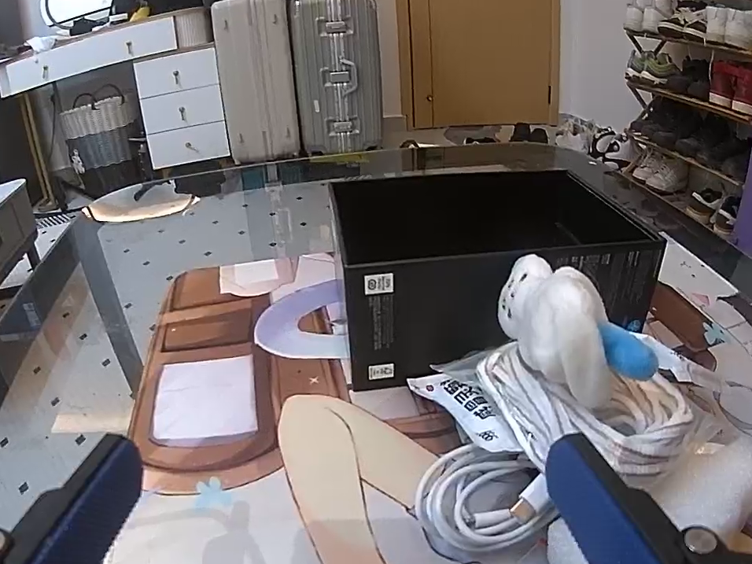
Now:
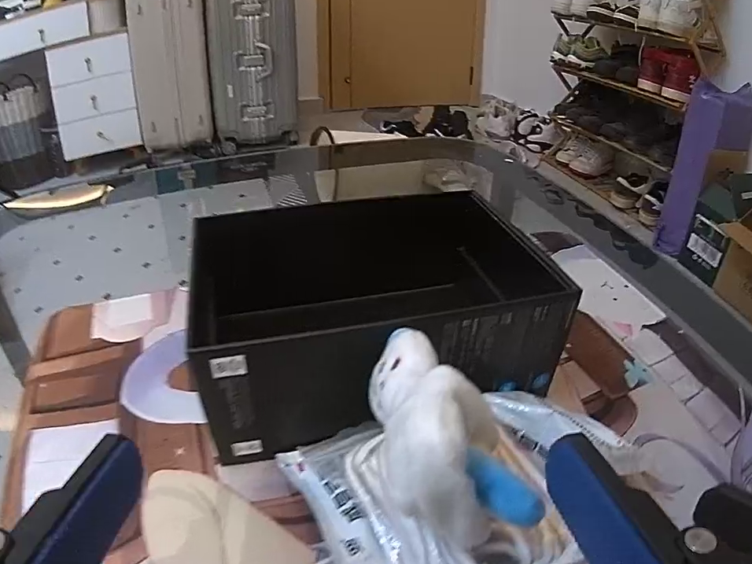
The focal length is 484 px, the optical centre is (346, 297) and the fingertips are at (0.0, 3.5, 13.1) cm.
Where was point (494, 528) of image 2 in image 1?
[614, 394]
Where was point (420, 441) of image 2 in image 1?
[561, 298]
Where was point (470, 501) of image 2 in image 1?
[600, 353]
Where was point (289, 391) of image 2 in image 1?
[423, 316]
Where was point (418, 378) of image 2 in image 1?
[545, 279]
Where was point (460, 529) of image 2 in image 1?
[591, 384]
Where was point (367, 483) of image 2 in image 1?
[499, 381]
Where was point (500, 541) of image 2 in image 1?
[617, 414]
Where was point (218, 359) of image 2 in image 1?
[370, 276]
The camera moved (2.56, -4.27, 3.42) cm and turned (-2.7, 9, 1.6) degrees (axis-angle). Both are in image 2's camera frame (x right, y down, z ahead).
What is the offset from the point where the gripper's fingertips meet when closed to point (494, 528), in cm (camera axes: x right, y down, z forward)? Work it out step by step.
Match in image 1: (614, 394)
Lens distortion: too large to triangulate
Depth ~ 12.8 cm
Right of the camera ~ 4.4 cm
Down from the camera ~ 6.9 cm
From the fingertips = (right, down, depth) - fingertips = (4.4, 6.9, 12.8) - (0.0, 3.5, 13.1) = (4.4, 3.4, -0.3) cm
Is that point where the fingertips would close? no
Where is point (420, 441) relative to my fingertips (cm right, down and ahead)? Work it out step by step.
Match in image 1: (561, 298)
Lens distortion: noticeable, but triangulation still works here
Without the rotation = (561, 298) rotated by (2.7, -9, -1.6) degrees = (475, 271)
Parallax in y = 271 - 441 = -170 px
Pixels from centre = 271 - 297 = -26 px
Depth = (focal length * move down - pixels from centre * move ahead) / parallax = (484 * (-4.27) - (-26) * 3.42) / (-170) = (-2066.68 - (-88.92)) / (-170) = -1977.76 / (-170) = 11.6 cm
Right of the camera ~ 1.8 cm
Down from the camera ~ 3.6 cm
From the fingertips = (right, down, depth) - fingertips = (1.8, 3.6, 11.6) - (0.0, 3.5, 13.1) = (1.8, 0.1, -1.5) cm
Is that point where the fingertips would close? yes
